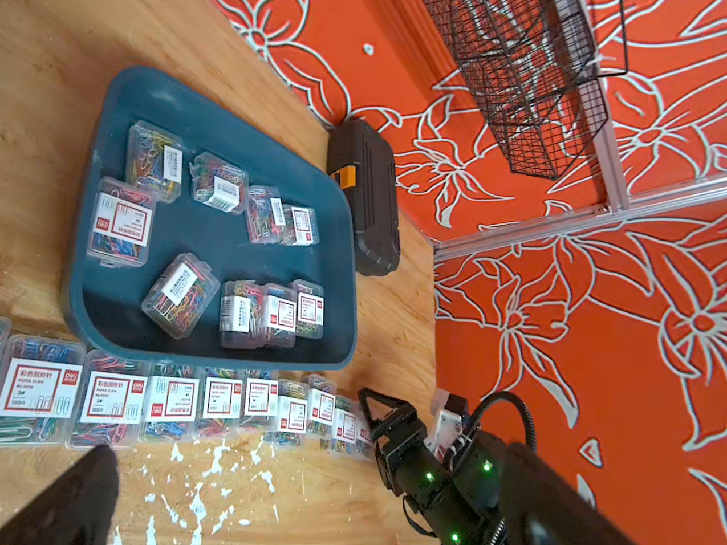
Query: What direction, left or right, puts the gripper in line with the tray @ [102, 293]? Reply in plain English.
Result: The answer is left.
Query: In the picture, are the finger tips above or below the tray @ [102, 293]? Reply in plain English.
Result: The finger tips appear below the tray @ [102, 293] in the picture.
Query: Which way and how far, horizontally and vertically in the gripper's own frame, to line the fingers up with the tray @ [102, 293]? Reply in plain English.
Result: Go 18.3 cm to the left and 10.1 cm down.
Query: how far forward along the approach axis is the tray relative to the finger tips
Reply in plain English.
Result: That'd be 22.3 cm.
